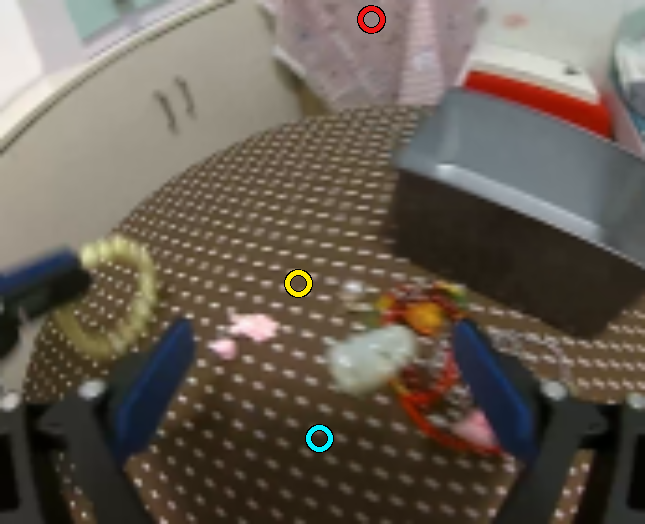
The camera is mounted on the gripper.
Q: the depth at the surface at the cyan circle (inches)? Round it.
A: 6 inches
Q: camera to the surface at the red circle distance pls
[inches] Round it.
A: 28 inches
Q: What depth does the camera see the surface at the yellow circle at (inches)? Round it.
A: 8 inches
